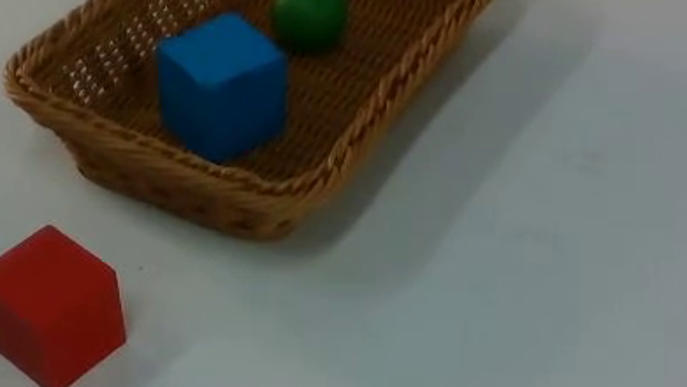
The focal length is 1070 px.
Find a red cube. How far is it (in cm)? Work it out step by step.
Location: (51, 310)
Endpoints: (12, 249), (93, 366)
Apparent size = √((93 − 12)² + (366 − 249)²) = 142 px
Actual size ≈ 6.6 cm
Depth = focal length × actual size / apparent size = 1070 × 6.6 / 142 = 49.7 cm
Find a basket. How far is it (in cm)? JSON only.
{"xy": [164, 180], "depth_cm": 53.2}
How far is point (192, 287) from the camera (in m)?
0.542
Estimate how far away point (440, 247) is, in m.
0.555
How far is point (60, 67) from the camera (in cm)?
58.2
